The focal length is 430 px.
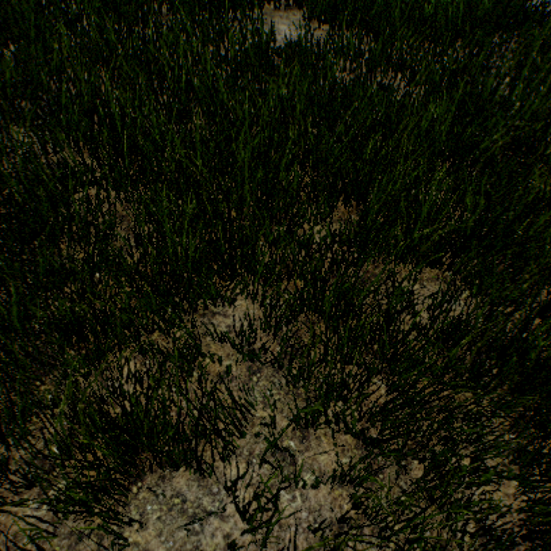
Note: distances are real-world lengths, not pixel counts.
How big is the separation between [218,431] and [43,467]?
105cm

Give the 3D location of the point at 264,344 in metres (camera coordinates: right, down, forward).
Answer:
(-0.07, 0.47, 2.81)

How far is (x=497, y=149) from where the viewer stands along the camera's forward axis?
4.42m

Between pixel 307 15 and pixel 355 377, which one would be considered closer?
pixel 355 377

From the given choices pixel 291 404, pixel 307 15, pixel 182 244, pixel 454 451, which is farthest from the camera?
pixel 307 15

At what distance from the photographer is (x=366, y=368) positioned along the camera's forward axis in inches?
105

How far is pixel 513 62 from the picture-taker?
17.6 ft

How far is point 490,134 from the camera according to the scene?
4.71 metres

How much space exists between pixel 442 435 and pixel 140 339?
6.65 feet

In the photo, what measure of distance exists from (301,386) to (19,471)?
1.72m

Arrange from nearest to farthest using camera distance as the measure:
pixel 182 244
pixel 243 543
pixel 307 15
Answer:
pixel 243 543
pixel 182 244
pixel 307 15

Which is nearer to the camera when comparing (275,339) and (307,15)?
(275,339)

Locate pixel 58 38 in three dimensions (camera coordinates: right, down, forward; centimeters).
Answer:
(-253, -271, 546)

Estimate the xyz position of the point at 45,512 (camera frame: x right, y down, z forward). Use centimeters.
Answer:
(-127, 130, 219)

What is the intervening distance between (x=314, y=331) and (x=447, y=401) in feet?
3.23

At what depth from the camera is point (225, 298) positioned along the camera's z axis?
3121mm

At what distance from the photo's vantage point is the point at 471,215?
3918 mm

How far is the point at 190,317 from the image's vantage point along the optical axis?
3169 mm

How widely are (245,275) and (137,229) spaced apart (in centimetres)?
106

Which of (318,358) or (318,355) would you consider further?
(318,355)

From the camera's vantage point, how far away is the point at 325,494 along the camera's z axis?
235 centimetres

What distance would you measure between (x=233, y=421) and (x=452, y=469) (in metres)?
1.26

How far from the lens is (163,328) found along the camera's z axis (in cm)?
300
